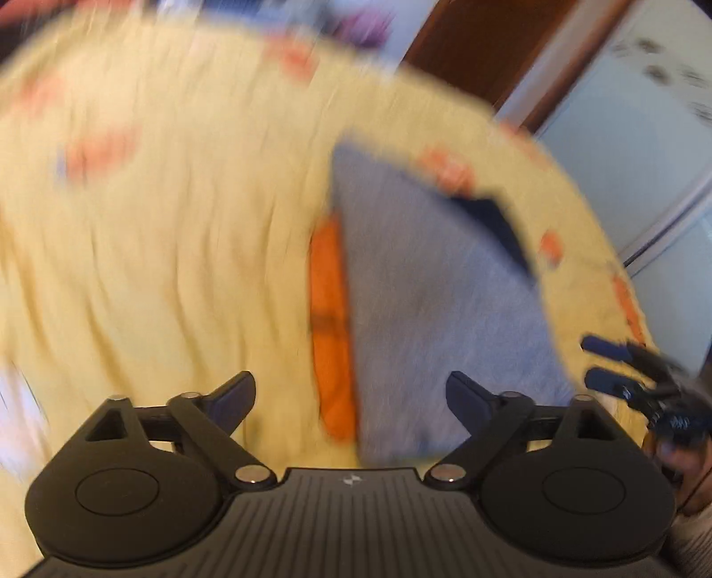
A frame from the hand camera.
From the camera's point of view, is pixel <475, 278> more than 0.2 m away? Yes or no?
yes
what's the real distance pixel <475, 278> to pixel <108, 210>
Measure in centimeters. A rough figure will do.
32 cm
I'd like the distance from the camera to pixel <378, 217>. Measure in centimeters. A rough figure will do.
26 cm
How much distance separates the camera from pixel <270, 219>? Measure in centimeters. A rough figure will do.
27 cm
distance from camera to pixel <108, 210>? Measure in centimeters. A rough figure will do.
21 cm
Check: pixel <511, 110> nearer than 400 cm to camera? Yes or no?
yes
